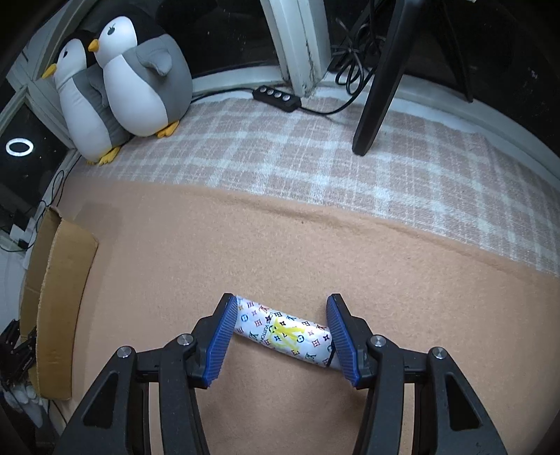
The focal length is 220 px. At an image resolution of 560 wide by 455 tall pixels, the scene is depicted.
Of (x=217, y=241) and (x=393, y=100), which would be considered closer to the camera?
(x=217, y=241)

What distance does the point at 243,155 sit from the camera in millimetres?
190

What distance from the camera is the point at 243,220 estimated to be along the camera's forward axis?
0.160 meters

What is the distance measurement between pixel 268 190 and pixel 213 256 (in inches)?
2.60

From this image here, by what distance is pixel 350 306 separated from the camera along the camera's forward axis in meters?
0.122

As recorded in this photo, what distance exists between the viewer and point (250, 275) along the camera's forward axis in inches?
5.64

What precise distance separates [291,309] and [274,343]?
24 millimetres

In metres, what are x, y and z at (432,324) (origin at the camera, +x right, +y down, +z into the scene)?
(0.095, 0.051, 0.105)

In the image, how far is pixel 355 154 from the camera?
16.4cm

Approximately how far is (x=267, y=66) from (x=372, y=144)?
0.195 m

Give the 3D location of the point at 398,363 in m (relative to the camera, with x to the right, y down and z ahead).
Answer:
(0.042, 0.043, 0.060)

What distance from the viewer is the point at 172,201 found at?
187 mm

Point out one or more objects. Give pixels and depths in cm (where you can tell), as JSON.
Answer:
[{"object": "black stand leg", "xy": [378, 87], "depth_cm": 11.3}, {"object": "cable switch", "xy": [277, 98]}, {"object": "checked cloth", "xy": [315, 150], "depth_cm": 17.4}]

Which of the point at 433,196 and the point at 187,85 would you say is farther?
the point at 187,85

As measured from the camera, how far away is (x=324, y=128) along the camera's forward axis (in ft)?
0.598

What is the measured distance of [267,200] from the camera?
16.1cm

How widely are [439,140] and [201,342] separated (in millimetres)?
248

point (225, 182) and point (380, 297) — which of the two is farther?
point (225, 182)
